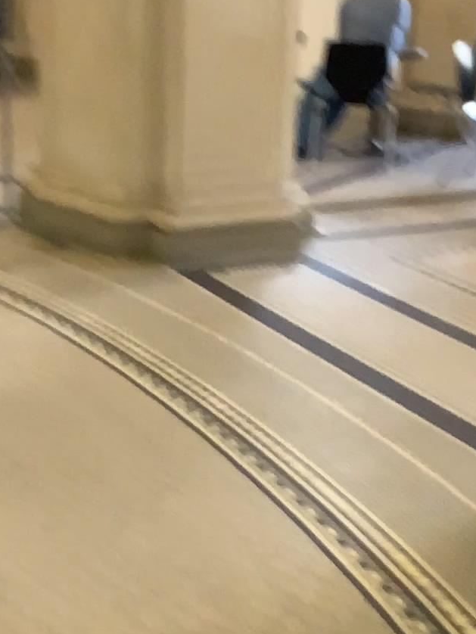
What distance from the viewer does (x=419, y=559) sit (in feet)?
10.1

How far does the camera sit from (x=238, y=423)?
387 centimetres

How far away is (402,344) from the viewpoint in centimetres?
462

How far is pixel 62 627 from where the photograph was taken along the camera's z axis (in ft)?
8.92

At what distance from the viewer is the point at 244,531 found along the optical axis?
10.5ft

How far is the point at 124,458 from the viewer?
360 cm

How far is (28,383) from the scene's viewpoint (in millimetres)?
4130
